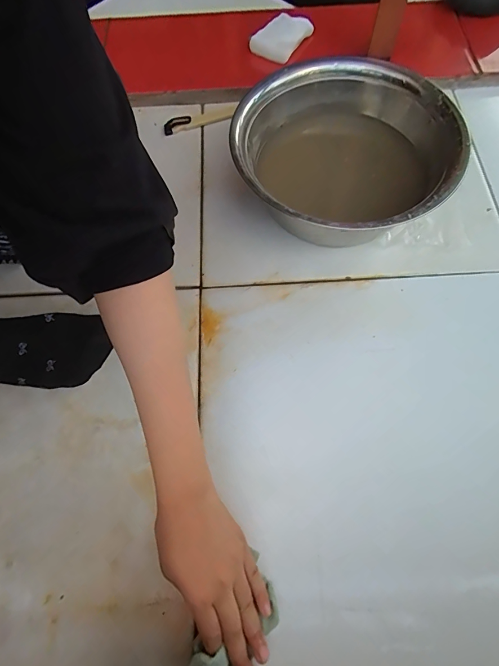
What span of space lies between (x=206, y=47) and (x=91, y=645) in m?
1.60

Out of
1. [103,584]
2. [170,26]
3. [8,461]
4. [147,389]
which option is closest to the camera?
[147,389]

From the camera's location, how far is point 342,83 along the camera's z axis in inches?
19.51

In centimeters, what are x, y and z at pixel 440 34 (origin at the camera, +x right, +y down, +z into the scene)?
(35.4, -55.2, 68.2)

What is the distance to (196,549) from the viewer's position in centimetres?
30.4

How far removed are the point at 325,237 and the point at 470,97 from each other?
16.75 inches

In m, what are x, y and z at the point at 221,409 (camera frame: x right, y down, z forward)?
(-0.031, 0.084, 0.404)

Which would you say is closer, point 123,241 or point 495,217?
point 123,241

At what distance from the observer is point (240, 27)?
3.768ft

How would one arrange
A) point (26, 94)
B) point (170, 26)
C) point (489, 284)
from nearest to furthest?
point (26, 94), point (489, 284), point (170, 26)

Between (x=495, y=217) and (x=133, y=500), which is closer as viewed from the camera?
(x=133, y=500)

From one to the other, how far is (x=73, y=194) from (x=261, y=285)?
265mm

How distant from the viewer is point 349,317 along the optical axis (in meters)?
0.44

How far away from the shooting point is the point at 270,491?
36.9 centimetres

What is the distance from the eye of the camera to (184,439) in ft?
0.99

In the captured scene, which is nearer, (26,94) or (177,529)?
(26,94)

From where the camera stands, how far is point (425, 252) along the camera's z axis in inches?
18.30

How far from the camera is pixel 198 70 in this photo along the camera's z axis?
1.36 metres

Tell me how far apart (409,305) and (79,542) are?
439 mm

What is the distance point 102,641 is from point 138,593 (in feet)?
0.15

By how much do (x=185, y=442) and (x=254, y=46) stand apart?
0.62 meters

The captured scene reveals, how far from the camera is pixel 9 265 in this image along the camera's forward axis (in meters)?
0.49

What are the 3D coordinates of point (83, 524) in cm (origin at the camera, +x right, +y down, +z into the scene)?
(-16.5, 19.0, 36.5)
